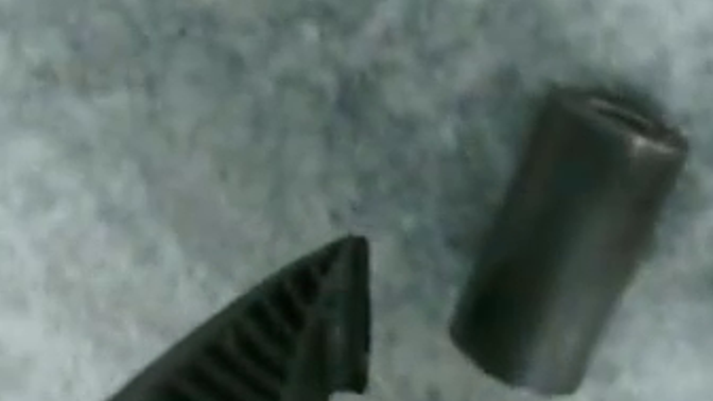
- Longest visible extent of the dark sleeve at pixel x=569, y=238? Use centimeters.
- 3.9 centimeters
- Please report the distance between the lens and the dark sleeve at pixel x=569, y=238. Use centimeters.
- 10.9 centimeters
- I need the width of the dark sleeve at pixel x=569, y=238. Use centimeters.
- 1.7 centimeters
